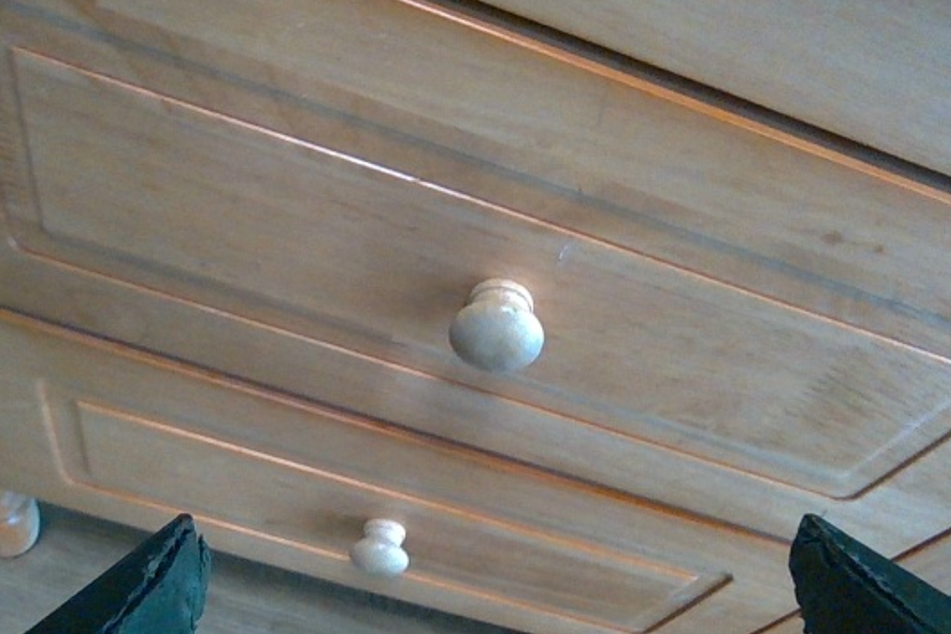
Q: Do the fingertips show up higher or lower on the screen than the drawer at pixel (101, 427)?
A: Lower.
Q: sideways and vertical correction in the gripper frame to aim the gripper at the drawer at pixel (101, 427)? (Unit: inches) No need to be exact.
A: Left: 5 inches, down: 4 inches.
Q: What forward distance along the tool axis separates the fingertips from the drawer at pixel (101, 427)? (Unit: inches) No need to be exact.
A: Approximately 6 inches.
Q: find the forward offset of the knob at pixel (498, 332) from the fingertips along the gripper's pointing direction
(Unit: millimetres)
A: Approximately 92 millimetres.
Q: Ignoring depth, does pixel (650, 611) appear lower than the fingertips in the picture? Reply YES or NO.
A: YES.
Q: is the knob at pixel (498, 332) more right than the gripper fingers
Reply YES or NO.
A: YES.
